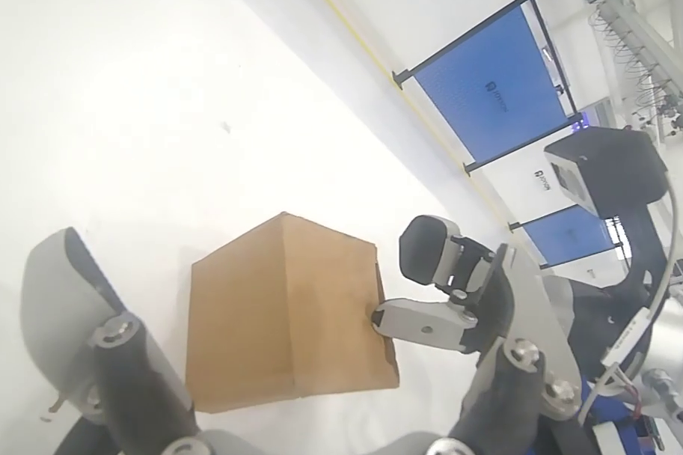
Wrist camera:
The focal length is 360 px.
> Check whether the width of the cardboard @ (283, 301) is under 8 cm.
no
